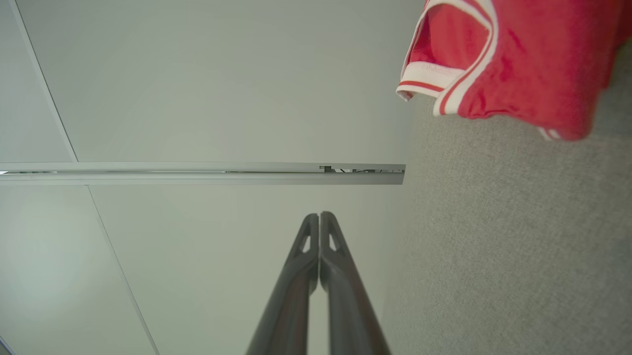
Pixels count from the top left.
Which object, point x=363, y=92 or point x=556, y=21, has more distance to the camera?
Point x=363, y=92.
Which object, point x=162, y=246 or point x=531, y=332, has more distance to the camera?
Point x=162, y=246.
Which object, point x=504, y=111 or point x=145, y=186, has more distance to the camera?
Point x=145, y=186.
Estimate the distance that separates point x=297, y=93 and point x=363, y=92. Give it in centimetres.
Roughly 17.7 centimetres.
From this vantage point, how far off is point x=297, y=93, in centimetres?
Roughly 65.9 centimetres.
Based on this photo, what's the distance between point x=504, y=111 and point x=556, y=21, in centimetres?
Roughly 3.1 centimetres.
Quick check: how far is point x=531, y=332 from point x=162, y=246, in centimetres?
Roughly 100.7 centimetres.
